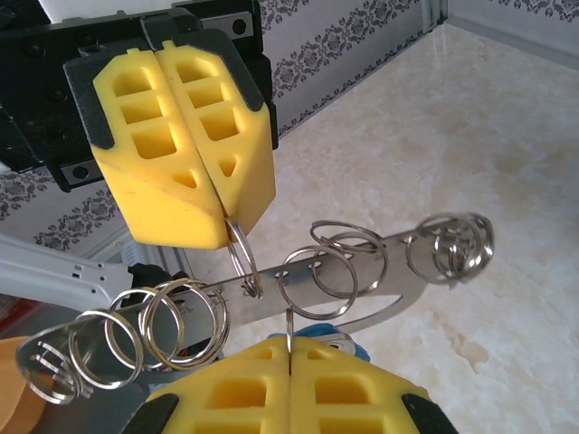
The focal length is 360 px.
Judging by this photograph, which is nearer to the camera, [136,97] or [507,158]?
[136,97]

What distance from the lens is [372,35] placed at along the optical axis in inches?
30.18

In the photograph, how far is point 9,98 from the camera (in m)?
0.119

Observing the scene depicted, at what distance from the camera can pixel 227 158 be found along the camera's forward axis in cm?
9.7

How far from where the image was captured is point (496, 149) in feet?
1.758

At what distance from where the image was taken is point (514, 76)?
1.958ft

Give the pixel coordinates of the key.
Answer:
(317, 333)

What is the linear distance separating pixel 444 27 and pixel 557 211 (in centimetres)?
48.4

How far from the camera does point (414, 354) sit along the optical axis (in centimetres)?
42.8

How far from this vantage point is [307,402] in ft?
0.201

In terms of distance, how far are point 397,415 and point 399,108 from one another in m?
0.676

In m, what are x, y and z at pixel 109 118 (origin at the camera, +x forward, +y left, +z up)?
(0.097, 0.050, 0.028)

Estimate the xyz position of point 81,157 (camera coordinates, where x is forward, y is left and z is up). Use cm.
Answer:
(15.2, 9.0, 2.7)

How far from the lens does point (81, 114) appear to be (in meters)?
0.097

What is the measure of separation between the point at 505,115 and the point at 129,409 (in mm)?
744

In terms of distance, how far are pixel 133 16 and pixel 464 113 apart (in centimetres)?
59.7

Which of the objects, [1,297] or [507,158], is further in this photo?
[1,297]

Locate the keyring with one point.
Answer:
(281,287)

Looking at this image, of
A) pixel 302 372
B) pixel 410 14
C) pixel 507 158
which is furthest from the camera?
pixel 410 14
